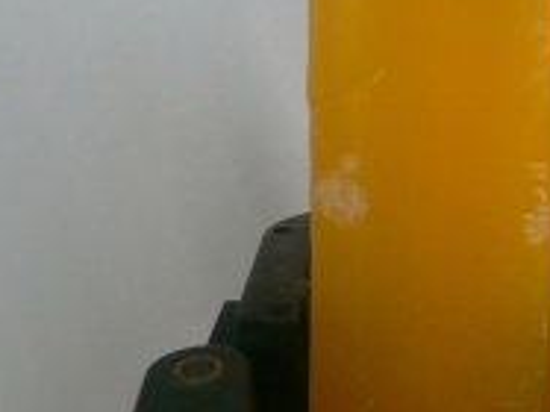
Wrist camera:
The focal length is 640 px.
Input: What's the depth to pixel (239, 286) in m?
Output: 0.227 m
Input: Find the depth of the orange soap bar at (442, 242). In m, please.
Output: 0.072 m
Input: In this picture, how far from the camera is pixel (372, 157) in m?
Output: 0.073 m
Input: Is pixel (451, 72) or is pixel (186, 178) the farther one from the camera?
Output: pixel (186, 178)
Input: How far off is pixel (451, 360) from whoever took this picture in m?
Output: 0.072 m
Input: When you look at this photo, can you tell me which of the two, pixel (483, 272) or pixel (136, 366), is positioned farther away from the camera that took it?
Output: pixel (136, 366)
